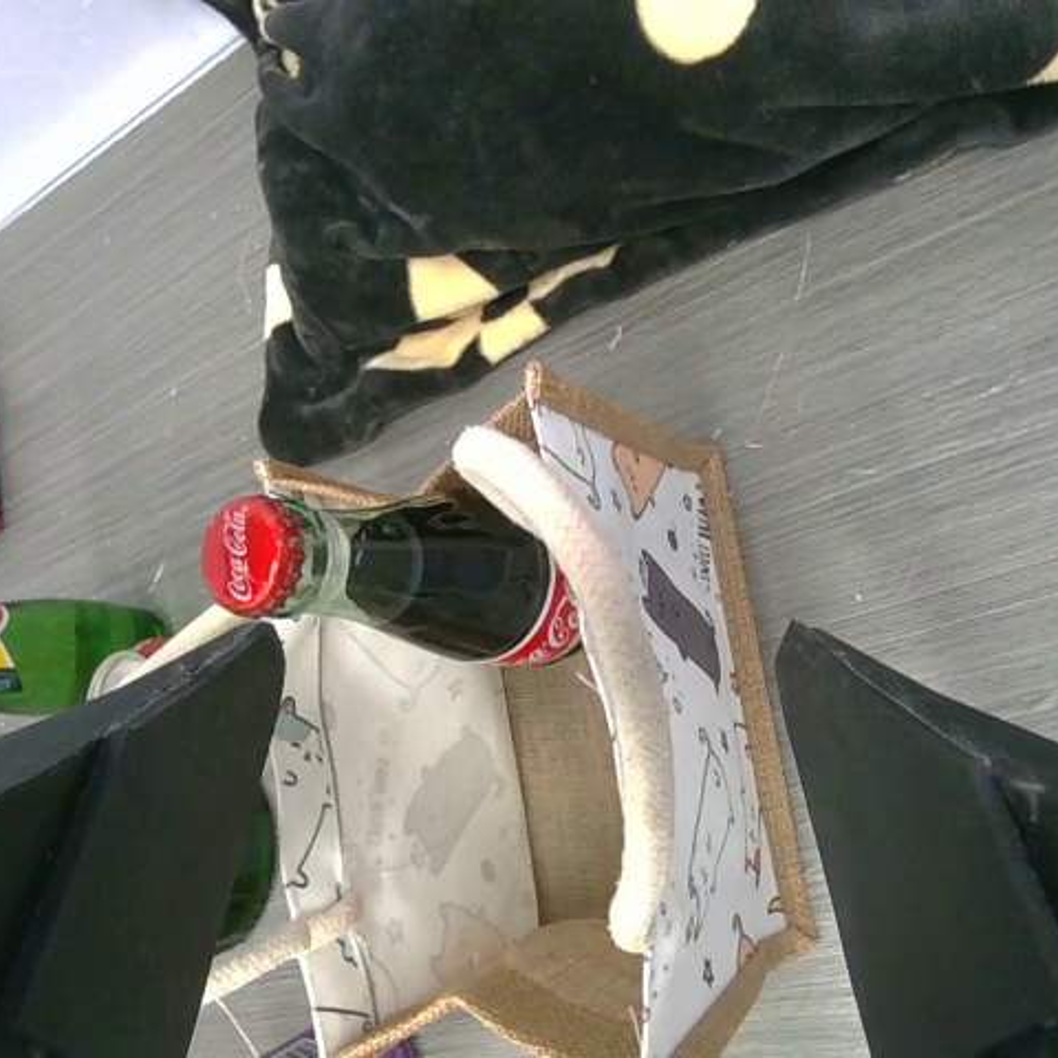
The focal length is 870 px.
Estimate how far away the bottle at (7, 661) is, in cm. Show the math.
Actual size ~ 5.9 cm
Endpoints: (7, 605), (7, 713)
Size in pixels = 713 - 605 = 108 px
Distance from the camera = focal length * actual size / size in pixels = 870 * 5.9 / 108 = 47.5 cm
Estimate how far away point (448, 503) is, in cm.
26.2
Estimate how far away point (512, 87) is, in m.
0.325
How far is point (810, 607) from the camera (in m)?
0.371
